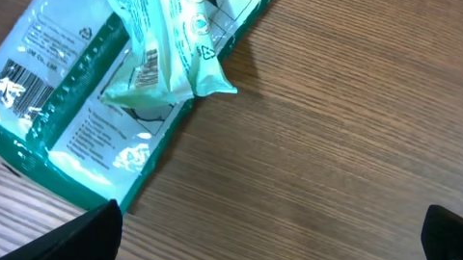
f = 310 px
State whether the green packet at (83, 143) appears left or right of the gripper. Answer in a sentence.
Horizontally, the green packet at (83, 143) is offset from the gripper to the left.
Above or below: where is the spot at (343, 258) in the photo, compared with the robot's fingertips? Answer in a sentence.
In the photo, the spot at (343, 258) is below the robot's fingertips.
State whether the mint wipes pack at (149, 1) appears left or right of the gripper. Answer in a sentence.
Horizontally, the mint wipes pack at (149, 1) is offset from the gripper to the left.
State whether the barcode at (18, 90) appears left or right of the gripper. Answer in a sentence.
Horizontally, the barcode at (18, 90) is offset from the gripper to the left.
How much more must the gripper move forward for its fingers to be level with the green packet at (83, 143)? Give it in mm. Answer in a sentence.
The gripper's remaining advance to be level with the green packet at (83, 143) is 111 millimetres.
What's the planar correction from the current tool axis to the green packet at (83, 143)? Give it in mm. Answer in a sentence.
The in-plane displacement from the gripper axis to the green packet at (83, 143) amounts to 131 millimetres to the left and 42 millimetres down.
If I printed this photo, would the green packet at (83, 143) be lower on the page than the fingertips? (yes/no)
No.
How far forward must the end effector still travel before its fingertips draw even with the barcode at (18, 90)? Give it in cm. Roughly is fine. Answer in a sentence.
In the gripper's forward direction, the gap from the tips to the barcode at (18, 90) measures 12 centimetres.
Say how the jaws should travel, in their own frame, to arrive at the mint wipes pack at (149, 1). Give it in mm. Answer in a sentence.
Using the gripper's own axes, the move from the fingertips to the mint wipes pack at (149, 1) is 74 millimetres to the left, 50 millimetres up and 124 millimetres forward.
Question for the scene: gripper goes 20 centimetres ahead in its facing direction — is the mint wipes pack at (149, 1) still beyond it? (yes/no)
no
